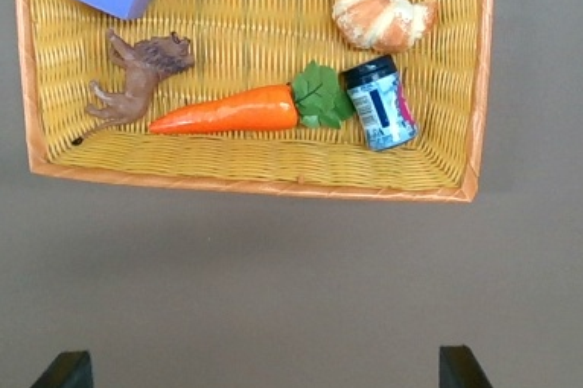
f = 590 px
[request] How far forward, along the gripper's axis, is the yellow tray seen at column 256, row 168 from the tips of the jaws?
(a) 182 millimeters (b) 365 millimeters
[reply] (b) 365 millimeters
[request] Where is the yellow tray seen at column 256, row 168 left-right relative to the gripper fingers, and how far?
(a) left: 32 millimeters (b) right: 32 millimeters
[reply] (a) left: 32 millimeters
